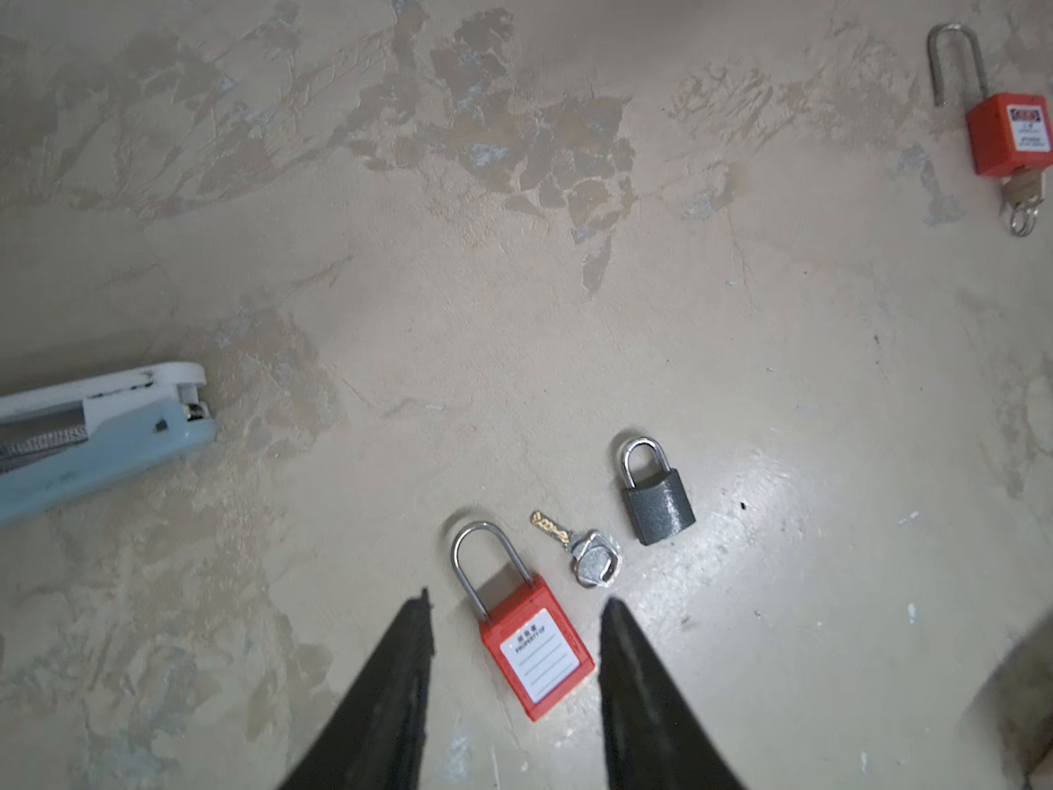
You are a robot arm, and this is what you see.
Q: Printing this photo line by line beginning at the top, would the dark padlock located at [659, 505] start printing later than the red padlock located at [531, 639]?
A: No.
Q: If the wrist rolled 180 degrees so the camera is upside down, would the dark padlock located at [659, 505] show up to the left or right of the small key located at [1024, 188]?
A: Right.
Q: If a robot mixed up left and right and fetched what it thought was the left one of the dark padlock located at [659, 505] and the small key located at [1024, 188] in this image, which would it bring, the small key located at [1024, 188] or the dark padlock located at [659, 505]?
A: The small key.
